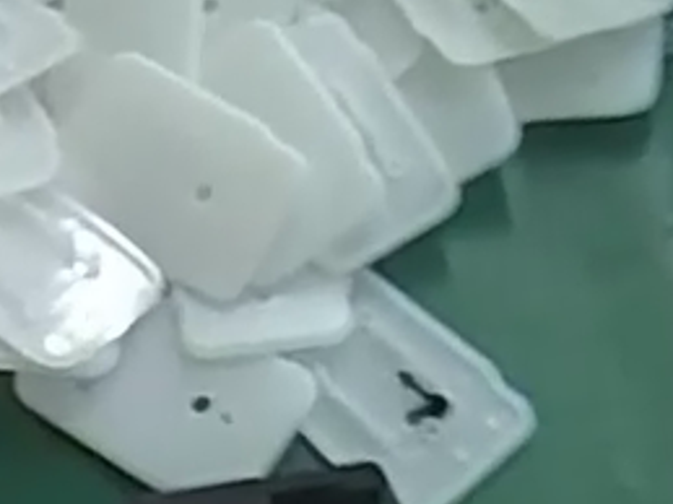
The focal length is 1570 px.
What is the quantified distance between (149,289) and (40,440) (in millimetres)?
45

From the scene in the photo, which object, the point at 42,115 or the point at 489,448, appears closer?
the point at 489,448

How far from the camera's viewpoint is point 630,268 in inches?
15.71

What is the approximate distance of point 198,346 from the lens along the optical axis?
1.275 ft

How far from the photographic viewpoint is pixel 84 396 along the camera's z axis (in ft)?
1.264

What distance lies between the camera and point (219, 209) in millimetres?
398

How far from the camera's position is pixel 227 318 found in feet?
1.282

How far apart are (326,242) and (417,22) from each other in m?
0.074

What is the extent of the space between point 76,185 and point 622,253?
0.142 metres

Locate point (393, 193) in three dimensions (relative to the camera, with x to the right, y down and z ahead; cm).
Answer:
(1.4, -1.5, 39.7)

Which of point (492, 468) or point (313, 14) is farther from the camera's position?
point (313, 14)

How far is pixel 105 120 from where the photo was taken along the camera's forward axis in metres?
0.408

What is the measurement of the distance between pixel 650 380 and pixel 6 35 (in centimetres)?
19.7

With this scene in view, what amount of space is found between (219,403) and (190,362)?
1.4 cm

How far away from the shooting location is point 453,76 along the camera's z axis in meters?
0.417

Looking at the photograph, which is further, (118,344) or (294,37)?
(294,37)

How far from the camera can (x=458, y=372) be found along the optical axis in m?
0.384

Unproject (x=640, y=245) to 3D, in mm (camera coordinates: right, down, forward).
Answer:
(78, -2, 404)

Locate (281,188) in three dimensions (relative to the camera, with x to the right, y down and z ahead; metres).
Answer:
(-0.014, -0.016, 0.396)

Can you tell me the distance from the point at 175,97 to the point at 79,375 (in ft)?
0.252

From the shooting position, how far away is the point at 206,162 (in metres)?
0.399
